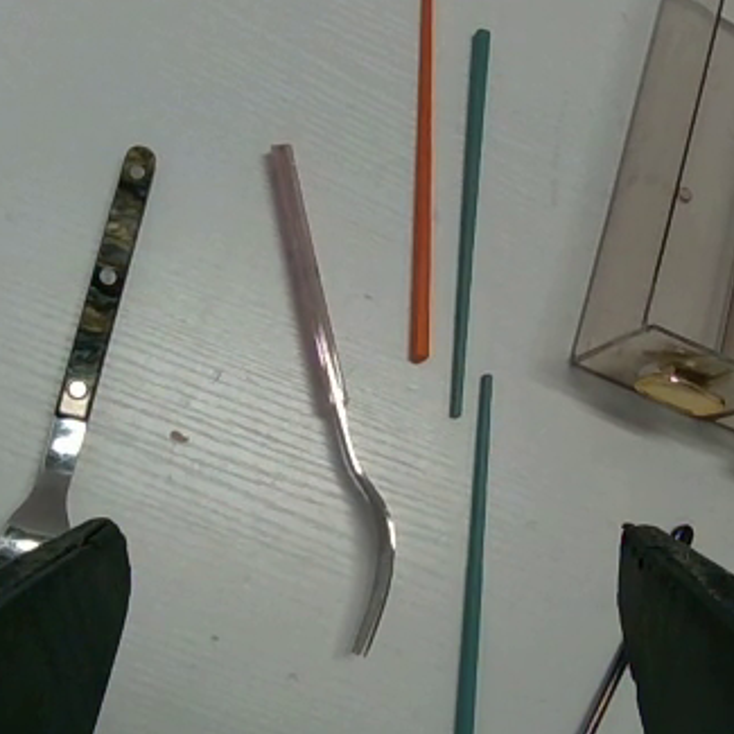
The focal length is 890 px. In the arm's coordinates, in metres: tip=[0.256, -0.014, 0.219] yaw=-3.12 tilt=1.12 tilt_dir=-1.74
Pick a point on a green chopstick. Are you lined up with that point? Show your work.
Green chopstick: at (479, 39)
Spot straight below the gripper: (188, 588)
Offset right in the picture: about 0.120 m
Offset up in the picture: about 0.259 m
Picture right, in the arm's axes = (cos(yaw), sin(yaw)) = (cos(-3.12), sin(-3.12)) = (-1.000, -0.022)
Picture up, in the arm's axes = (-sin(yaw), cos(yaw)) = (0.022, -1.000)
Move = offset right * picture right + offset up * picture up = 0.120 * (-1.000, -0.022) + 0.259 * (0.022, -1.000) = (-0.114, -0.262) m
New position = tip + move = (0.256, -0.014) + (-0.114, -0.262) = (0.142, -0.276) m
Length of the move = sqrt((-0.114)^2 + (-0.262)^2) = 0.286 m
Lined up (within 0.02 m)? 0.286 >= 0.02, so no
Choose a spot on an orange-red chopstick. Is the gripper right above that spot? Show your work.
Orange-red chopstick: at (421, 310)
Spot straight below the gripper: (188, 588)
Offset right in the picture: about 0.093 m
Offset up in the picture: about 0.122 m
Picture right, in the arm's axes = (cos(yaw), sin(yaw)) = (cos(-3.12), sin(-3.12)) = (-1.000, -0.022)
Picture up, in the arm's axes = (-sin(yaw), cos(yaw)) = (0.022, -1.000)
Move = offset right * picture right + offset up * picture up = 0.093 * (-1.000, -0.022) + 0.122 * (0.022, -1.000) = (-0.090, -0.124) m
New position = tip + move = (0.256, -0.014) + (-0.090, -0.124) = (0.166, -0.138) m
Length of the move = sqrt((-0.090)^2 + (-0.124)^2) = 0.153 m
Lined up (within 0.02 m)? 0.153 >= 0.02, so no
